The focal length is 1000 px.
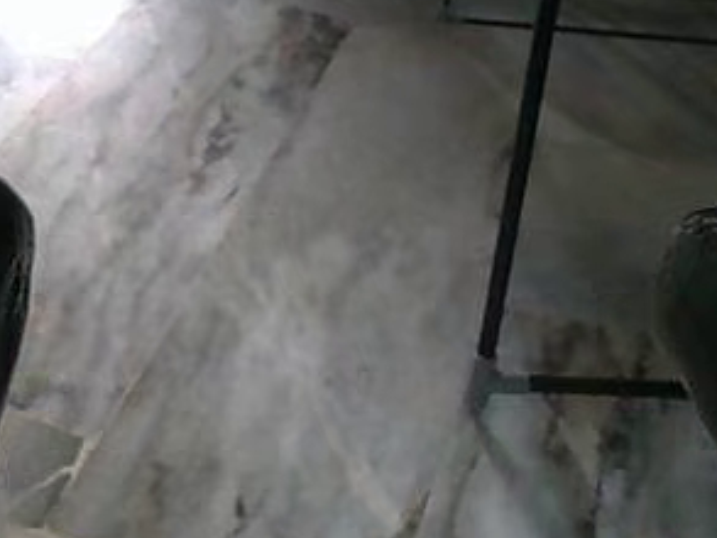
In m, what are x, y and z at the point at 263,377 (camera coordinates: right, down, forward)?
(-0.095, 0.106, 0.985)

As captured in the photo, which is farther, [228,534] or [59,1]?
[59,1]

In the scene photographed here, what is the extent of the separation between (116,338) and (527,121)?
45.3 cm

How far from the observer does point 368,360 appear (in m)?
1.02

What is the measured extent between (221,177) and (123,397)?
0.32 meters

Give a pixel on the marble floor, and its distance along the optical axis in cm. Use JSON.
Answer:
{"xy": [138, 81], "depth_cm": 125.7}

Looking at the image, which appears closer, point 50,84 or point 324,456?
point 324,456

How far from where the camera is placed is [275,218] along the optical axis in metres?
1.13

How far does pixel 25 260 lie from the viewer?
0.315 ft

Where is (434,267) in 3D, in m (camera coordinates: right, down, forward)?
(0.082, -0.003, 1.114)

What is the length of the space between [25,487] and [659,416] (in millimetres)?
611

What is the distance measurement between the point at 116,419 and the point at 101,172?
13.23 inches

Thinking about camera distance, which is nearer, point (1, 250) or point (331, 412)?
point (1, 250)

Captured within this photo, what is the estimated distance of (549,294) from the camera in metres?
1.11

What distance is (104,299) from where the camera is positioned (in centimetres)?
101.9

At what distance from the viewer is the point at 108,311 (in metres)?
1.01

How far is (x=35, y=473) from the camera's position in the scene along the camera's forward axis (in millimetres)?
884

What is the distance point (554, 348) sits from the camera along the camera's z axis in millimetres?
1062
